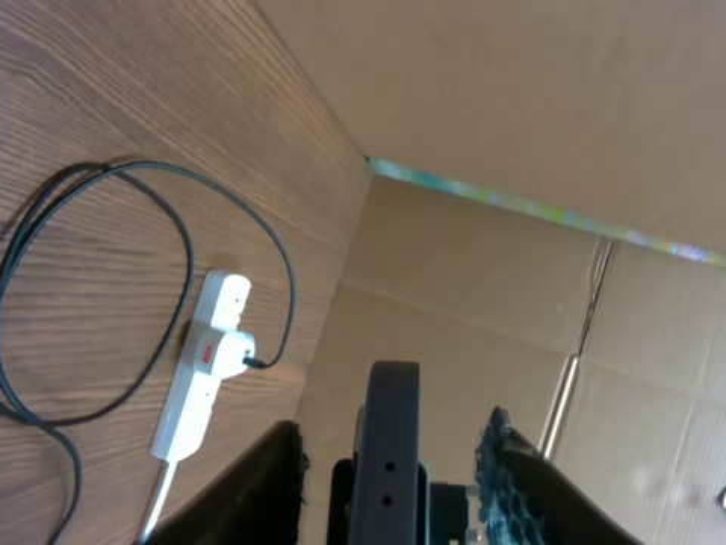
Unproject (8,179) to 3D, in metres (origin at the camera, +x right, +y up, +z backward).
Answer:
(-0.215, 0.057, -0.314)

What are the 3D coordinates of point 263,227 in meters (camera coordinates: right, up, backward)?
(-0.119, 0.054, -0.610)

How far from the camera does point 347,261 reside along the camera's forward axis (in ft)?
3.01

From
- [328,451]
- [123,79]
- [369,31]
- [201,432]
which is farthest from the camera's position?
[328,451]

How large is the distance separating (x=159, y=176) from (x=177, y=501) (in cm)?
40.0

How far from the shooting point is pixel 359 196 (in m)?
0.89

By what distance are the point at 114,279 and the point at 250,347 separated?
16.8cm

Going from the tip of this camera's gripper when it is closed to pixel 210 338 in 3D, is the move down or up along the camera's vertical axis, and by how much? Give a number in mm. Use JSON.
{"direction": "down", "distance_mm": 32}

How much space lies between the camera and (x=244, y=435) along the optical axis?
0.72 m

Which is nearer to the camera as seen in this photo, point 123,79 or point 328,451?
point 123,79

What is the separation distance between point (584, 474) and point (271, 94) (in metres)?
0.72

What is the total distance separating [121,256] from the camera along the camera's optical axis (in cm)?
41.7

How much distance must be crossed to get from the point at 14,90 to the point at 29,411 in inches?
8.84

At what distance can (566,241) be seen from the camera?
82.0 cm

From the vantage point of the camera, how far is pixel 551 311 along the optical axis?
811 mm

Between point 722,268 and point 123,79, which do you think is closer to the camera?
point 123,79

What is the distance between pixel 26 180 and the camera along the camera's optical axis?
0.33 m

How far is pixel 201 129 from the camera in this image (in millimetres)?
461

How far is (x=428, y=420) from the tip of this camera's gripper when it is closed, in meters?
0.78

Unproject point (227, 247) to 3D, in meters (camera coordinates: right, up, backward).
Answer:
(-0.147, 0.027, -0.553)

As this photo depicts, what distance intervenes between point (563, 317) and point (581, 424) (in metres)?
0.18

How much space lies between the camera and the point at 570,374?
789 mm

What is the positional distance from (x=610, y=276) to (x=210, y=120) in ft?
2.17

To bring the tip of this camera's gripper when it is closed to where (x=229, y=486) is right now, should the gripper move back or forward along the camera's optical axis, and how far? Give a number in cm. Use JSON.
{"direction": "back", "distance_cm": 2.6}

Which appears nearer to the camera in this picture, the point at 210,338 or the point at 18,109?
the point at 18,109

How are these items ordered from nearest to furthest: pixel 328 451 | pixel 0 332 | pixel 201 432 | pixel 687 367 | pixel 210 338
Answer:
pixel 0 332, pixel 210 338, pixel 201 432, pixel 687 367, pixel 328 451

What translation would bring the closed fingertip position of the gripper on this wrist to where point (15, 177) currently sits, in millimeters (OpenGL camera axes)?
(-220, 92, -224)
